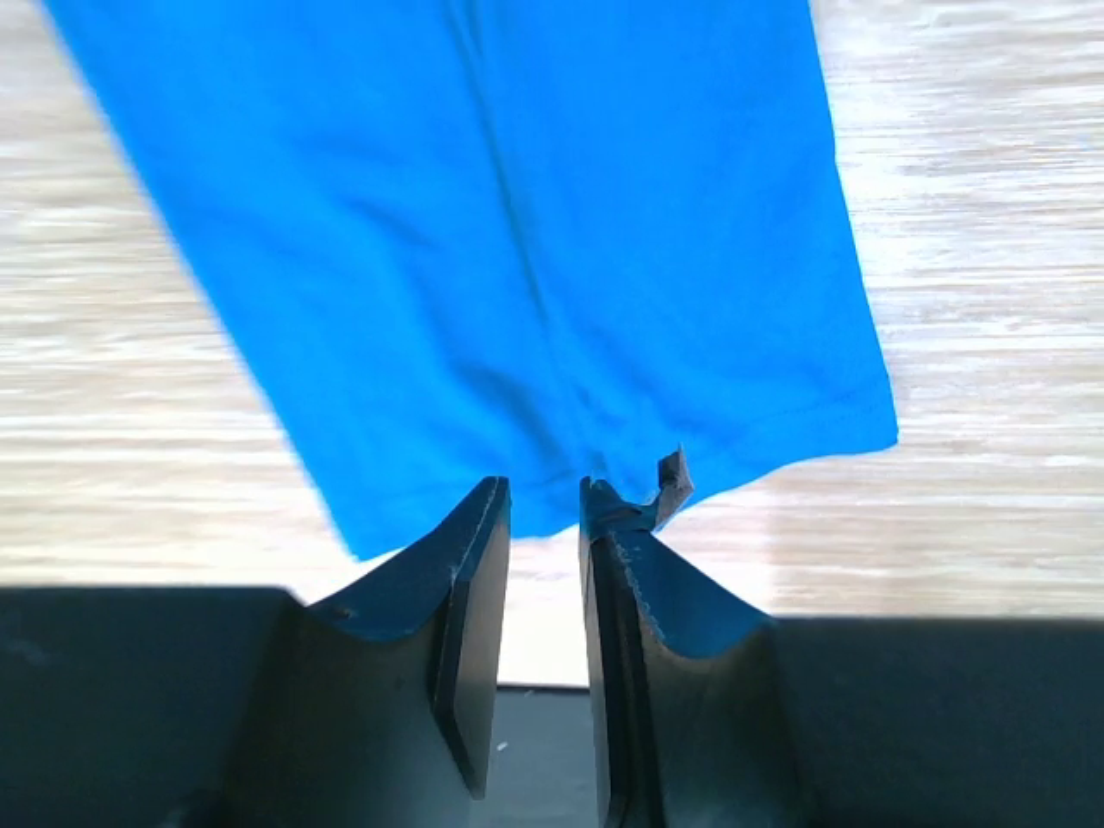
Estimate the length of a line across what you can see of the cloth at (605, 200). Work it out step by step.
Physical size ≈ 21.6 cm
Edge pixels: (203, 287), (834, 152)
Size in pixels = √((834 - 203)² + (287 - 152)²) = 645 px
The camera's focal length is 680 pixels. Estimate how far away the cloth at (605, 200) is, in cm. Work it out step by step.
Depth = focal length × physical size / size in pixels = 680 × 21.6 / 645 = 22.8 cm
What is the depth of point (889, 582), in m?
0.269
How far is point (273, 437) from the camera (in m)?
0.268
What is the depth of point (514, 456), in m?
0.254
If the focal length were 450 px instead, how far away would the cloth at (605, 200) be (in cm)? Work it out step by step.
Depth = focal length × physical size / size in pixels = 450 × 21.6 / 645 = 15.1 cm
